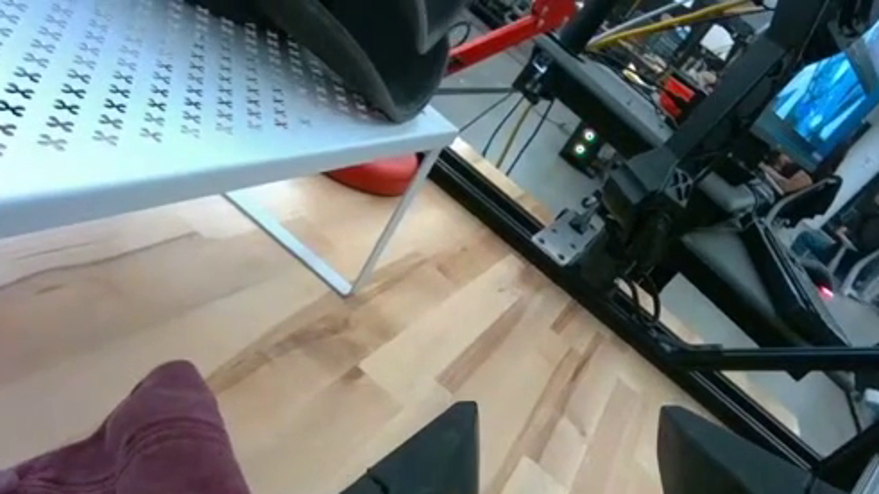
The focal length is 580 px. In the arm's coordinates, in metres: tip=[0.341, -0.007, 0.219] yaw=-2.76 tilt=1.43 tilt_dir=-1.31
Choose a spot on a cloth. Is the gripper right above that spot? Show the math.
Cloth: at (145, 482)
Spot straight below the gripper: below the picture
Gap right in the picture ≈ -0.069 m
Gap up in the picture ≈ 0.074 m
Picture right, in the arm's axes = (cos(yaw), sin(yaw)) = (cos(-2.76), sin(-2.76)) = (-0.928, -0.372)
Picture up, in the arm's axes = (-sin(yaw), cos(yaw)) = (0.372, -0.928)
Move = gap right × picture right + gap up × picture up = -0.069 × (-0.928, -0.372) + 0.074 × (0.372, -0.928) = (0.092, -0.043) m
Target = tip + move = (0.341, -0.007) + (0.092, -0.043) = (0.433, -0.050) m
Distance to move = √(0.092² + (-0.043)²) = 0.102 m
Lined up (within 0.02 m)? 0.102 ≥ 0.02, so no
